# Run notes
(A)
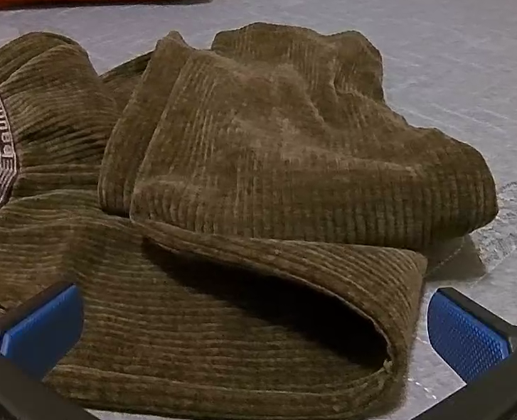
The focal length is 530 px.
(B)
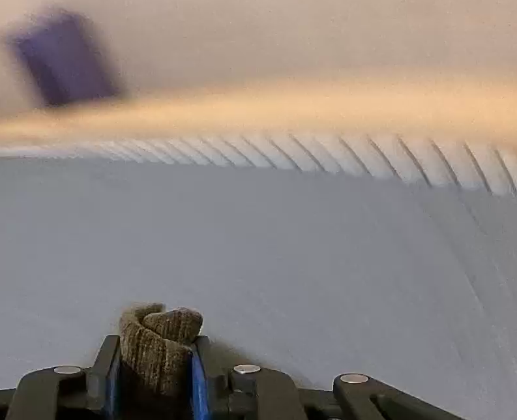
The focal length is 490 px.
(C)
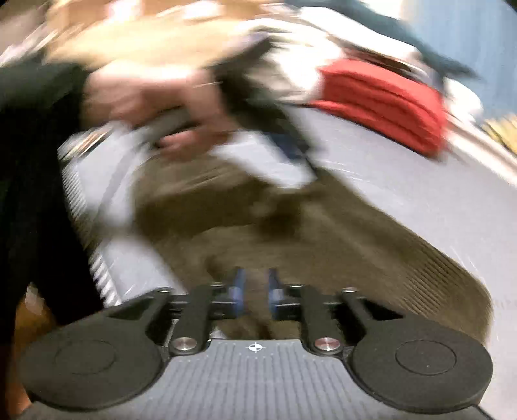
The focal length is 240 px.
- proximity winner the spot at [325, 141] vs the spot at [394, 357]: spot at [394, 357]
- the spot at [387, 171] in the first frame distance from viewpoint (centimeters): 34
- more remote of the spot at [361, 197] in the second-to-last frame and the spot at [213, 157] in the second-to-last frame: spot at [213, 157] in the second-to-last frame
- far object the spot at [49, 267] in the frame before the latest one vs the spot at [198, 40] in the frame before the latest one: spot at [198, 40] in the frame before the latest one
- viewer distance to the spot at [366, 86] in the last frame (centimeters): 75
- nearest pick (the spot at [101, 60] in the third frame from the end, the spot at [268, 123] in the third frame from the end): spot at [268, 123] in the third frame from the end
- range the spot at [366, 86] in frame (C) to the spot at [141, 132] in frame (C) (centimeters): 85
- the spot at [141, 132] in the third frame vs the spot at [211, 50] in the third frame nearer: spot at [141, 132] in the third frame
